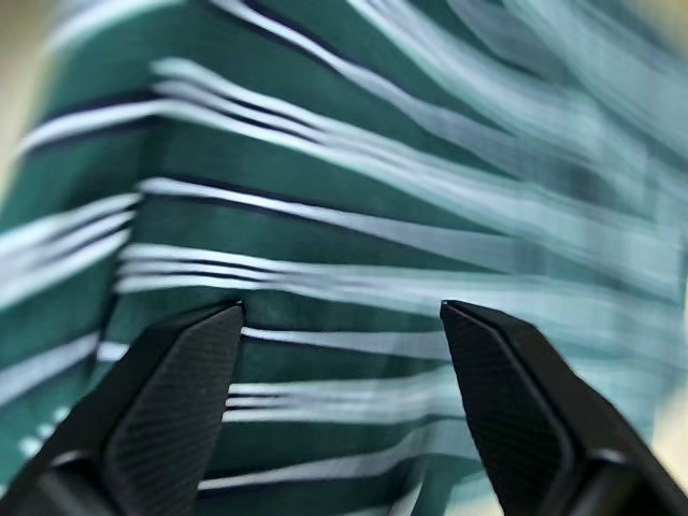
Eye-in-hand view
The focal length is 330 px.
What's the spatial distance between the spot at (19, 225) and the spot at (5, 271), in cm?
1.2
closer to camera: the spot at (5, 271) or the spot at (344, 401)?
spot at (5, 271)
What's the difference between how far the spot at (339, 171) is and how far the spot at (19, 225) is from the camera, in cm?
2.9
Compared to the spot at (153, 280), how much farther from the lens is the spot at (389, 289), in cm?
3.1
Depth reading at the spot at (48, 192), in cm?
8.0
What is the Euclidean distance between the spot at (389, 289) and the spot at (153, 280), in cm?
7.4
